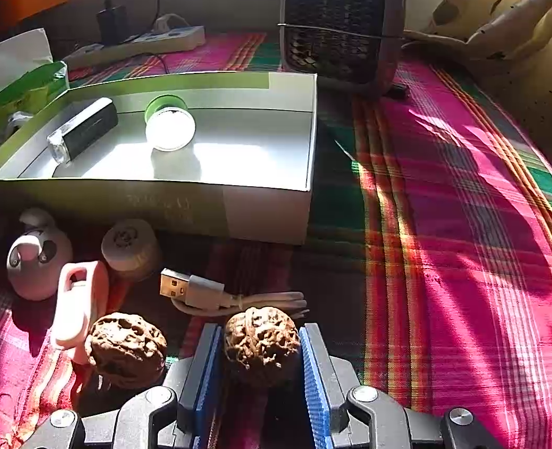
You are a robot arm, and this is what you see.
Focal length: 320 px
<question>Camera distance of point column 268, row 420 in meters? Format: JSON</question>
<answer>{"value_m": 0.103}</answer>
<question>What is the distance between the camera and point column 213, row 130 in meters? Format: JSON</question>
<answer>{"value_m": 0.236}</answer>
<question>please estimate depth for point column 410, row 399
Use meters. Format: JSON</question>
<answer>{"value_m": 0.106}</answer>
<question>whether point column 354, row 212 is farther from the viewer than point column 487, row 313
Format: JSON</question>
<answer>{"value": true}</answer>
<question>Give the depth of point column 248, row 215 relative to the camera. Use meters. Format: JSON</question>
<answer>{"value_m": 0.146}</answer>
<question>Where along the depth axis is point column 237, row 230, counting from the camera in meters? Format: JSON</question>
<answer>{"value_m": 0.154}</answer>
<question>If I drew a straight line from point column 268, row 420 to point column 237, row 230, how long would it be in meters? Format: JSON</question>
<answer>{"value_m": 0.087}</answer>
